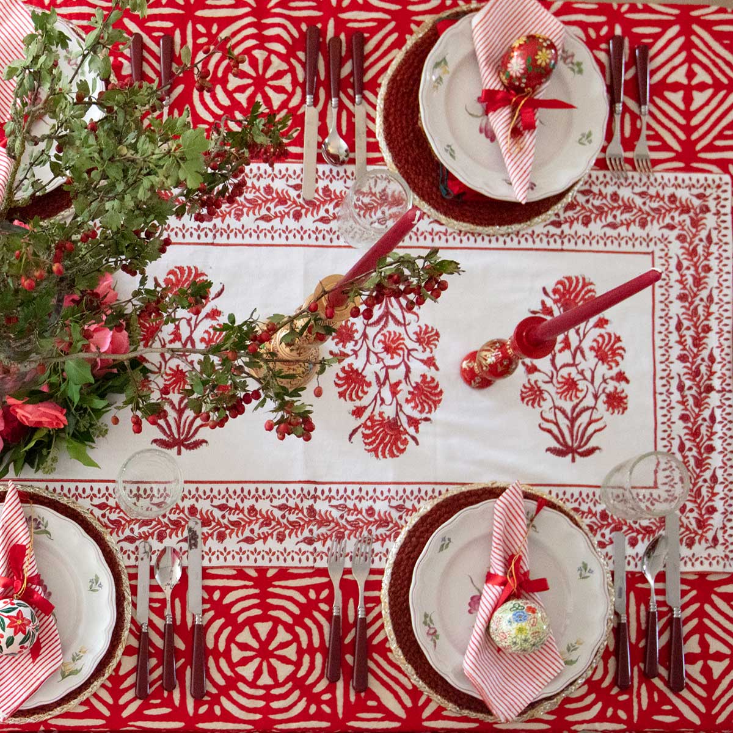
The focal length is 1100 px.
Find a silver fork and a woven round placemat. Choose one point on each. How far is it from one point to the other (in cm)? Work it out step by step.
Silver fork: at (361, 614), depth: about 151.0 cm
Woven round placemat: at (403, 611), depth: about 148.9 cm
Gap across the image: about 5.7 cm
Depth gap = 151.0 - 148.9 = 2.1 cm
Distance = sqrt(gap across the image^2 + depth gap^2) = sqrt(5.7^2 + 2.1^2) = 6.1 cm
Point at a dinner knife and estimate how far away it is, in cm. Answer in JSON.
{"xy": [195, 608], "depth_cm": 149.5}
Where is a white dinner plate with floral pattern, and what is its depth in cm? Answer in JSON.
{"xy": [465, 579], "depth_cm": 148.8}
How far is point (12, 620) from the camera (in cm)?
136.3
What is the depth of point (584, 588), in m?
1.50
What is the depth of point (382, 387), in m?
1.55
